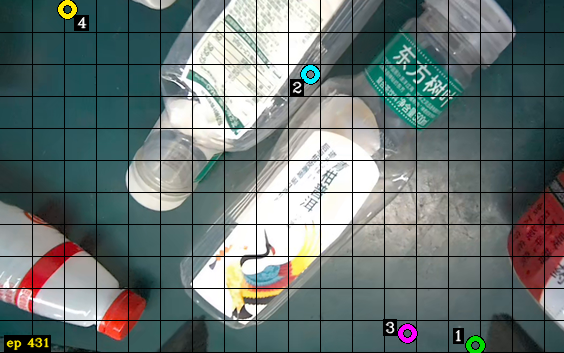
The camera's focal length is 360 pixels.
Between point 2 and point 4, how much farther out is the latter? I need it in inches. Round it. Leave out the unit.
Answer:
4
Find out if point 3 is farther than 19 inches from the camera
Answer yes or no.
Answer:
No.
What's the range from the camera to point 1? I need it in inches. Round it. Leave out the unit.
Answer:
9
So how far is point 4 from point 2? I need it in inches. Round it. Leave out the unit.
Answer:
8
